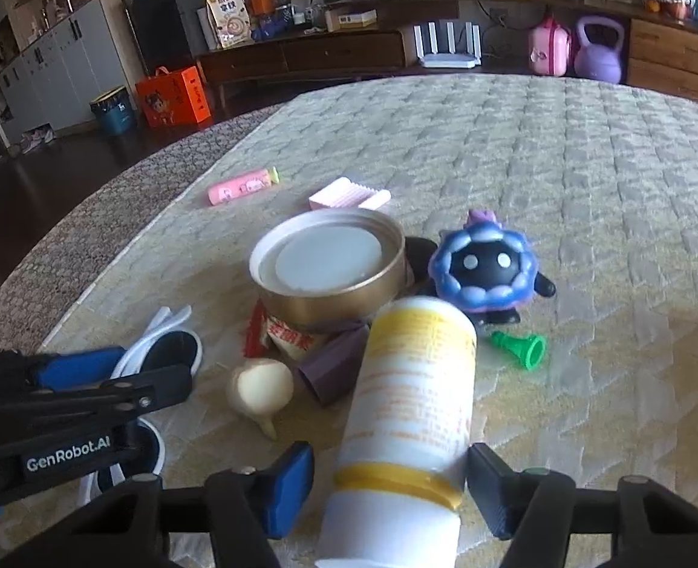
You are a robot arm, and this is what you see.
How far back from the lens is the yellow-and-white bottle at (409,412)?
Somewhere near 0.125 m.

Straight-line distance, the spot at (446,211) to the yellow-and-white bottle at (409,412)?
Around 0.198 m, point to point.

in the picture how much farther away the spot at (175,195) is than the spot at (619,532)
The spot at (175,195) is farther by 0.364 m.

How far does the camera sit from the spot at (310,17)?
Somewhere near 1.845 m.

Distance between the spot at (463,245) and the spot at (227,276) please
About 0.161 m, straight-line.

